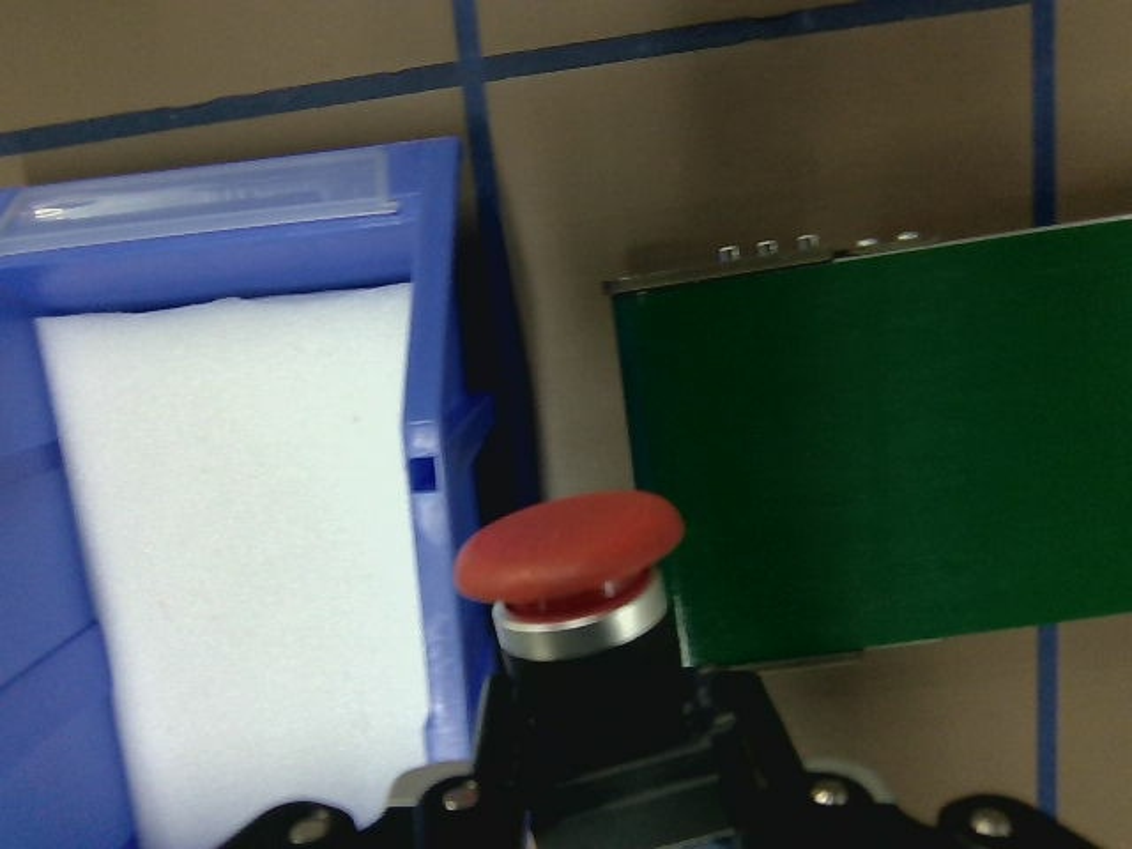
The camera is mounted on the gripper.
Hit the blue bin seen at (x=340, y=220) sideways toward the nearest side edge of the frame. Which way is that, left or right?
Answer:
Left
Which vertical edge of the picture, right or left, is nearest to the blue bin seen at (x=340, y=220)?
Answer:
Left
